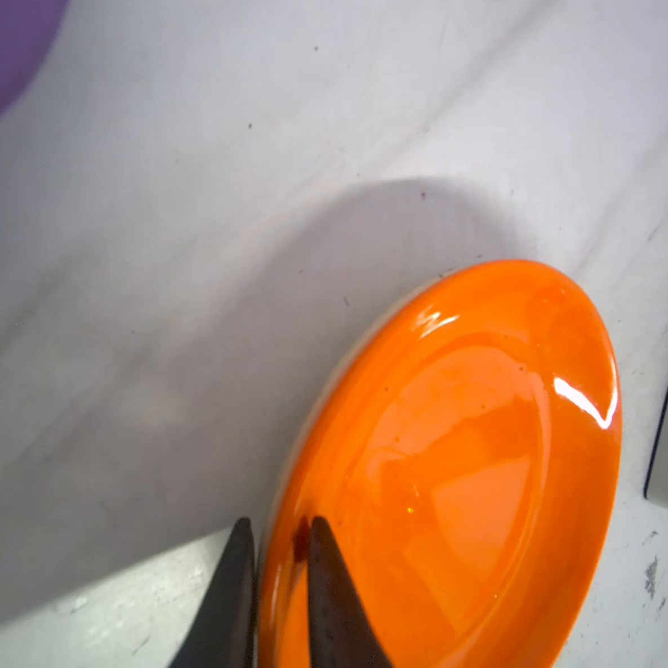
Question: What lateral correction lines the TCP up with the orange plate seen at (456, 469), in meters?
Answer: 0.057 m right.

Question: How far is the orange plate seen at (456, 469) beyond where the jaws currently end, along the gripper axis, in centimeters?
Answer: 3.0 cm.

